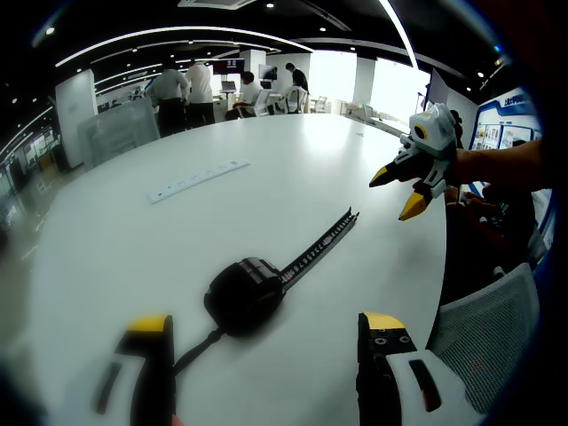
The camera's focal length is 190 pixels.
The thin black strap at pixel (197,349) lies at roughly 16.9 cm from the camera.
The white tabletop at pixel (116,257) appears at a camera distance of 24.6 cm.
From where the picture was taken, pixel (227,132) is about 75.9 cm away.
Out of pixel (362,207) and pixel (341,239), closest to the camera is pixel (341,239).
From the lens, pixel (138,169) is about 49.5 cm away.
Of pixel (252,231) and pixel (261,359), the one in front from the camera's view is pixel (261,359).
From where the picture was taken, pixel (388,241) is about 31.4 cm away.
